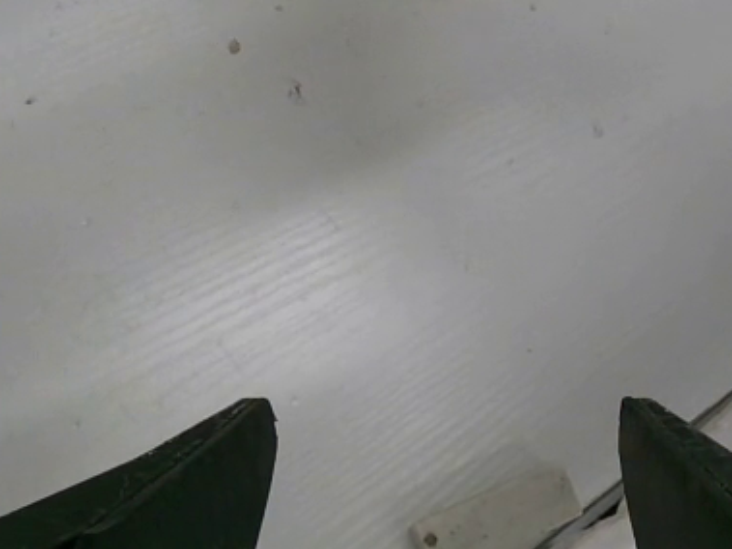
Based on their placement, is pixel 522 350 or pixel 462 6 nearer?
pixel 522 350

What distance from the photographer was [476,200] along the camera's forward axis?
0.283 metres

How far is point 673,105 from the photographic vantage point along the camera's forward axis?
313 mm

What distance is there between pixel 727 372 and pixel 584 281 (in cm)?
6.7

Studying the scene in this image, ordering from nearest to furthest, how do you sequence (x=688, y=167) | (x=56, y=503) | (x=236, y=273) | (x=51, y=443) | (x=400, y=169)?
(x=56, y=503), (x=51, y=443), (x=236, y=273), (x=400, y=169), (x=688, y=167)

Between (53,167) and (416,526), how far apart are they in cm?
16.5

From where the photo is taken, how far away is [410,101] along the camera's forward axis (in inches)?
11.53

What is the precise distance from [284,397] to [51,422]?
68mm

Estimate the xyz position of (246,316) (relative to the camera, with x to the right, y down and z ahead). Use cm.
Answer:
(-3.8, 1.4, 25.6)

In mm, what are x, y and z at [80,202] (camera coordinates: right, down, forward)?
(-91, -23, 261)

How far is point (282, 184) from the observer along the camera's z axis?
0.273m

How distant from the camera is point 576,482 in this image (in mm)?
252

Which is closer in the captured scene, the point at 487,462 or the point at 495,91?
the point at 487,462

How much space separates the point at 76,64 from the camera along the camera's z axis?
0.908ft

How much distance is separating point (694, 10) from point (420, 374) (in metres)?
0.215

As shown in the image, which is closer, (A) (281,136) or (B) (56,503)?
(B) (56,503)

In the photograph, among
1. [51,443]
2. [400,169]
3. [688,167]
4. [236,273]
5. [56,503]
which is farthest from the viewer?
[688,167]

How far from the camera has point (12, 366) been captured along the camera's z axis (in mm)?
240

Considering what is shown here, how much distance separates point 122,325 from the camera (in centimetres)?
24.9

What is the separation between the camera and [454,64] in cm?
30.1

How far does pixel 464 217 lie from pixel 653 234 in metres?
0.078

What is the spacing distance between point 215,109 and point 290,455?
124 millimetres

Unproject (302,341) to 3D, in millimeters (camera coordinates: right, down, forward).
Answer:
(-20, 22, 255)
